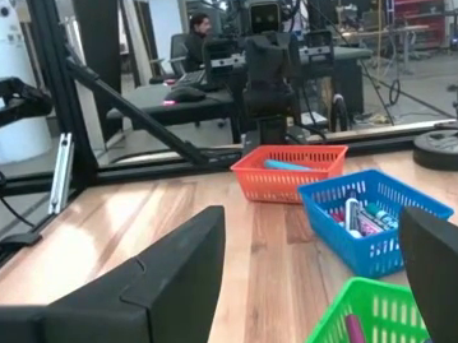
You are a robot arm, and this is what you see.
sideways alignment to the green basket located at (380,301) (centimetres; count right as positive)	+6.6
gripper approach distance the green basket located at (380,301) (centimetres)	14.9
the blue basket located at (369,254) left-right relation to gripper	right
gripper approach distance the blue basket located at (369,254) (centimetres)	23.5
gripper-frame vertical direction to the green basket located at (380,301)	down
